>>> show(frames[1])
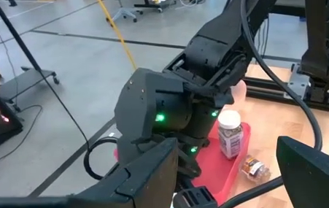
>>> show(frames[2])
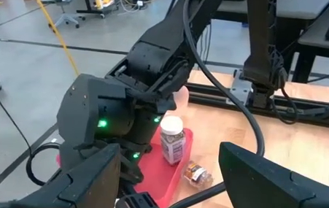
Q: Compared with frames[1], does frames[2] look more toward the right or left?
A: right
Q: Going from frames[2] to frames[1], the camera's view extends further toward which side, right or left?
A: left
